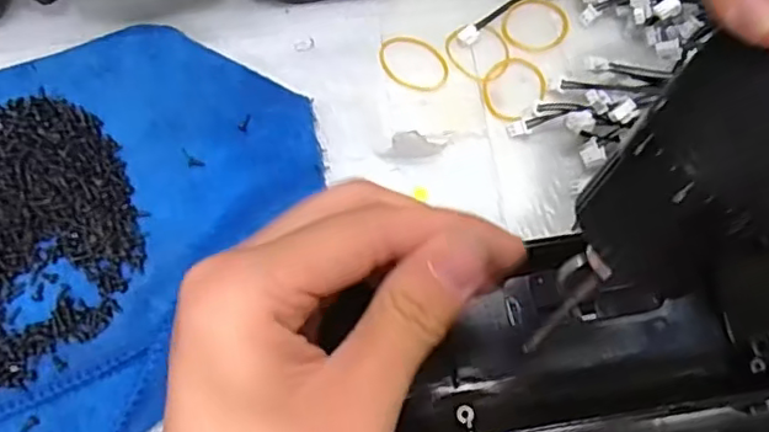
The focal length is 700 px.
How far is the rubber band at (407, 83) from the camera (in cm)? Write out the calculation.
Opposite edges: (380, 64), (447, 64)
Real span ≈ 3.1 cm
Apparent span = 447 - 380 = 67 px
Distance = focal length * real span / apparent span = 700 * 3.1 / 67 = 32.4 cm
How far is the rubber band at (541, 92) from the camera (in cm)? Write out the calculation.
Opposite edges: (486, 110), (536, 65)
Real span ≈ 3.0 cm
Apparent span = sqrt((536 - 486)^2 + (110 - 65)^2) = 67 px
Distance = focal length * real span / apparent span = 700 * 3.0 / 67 = 31.3 cm
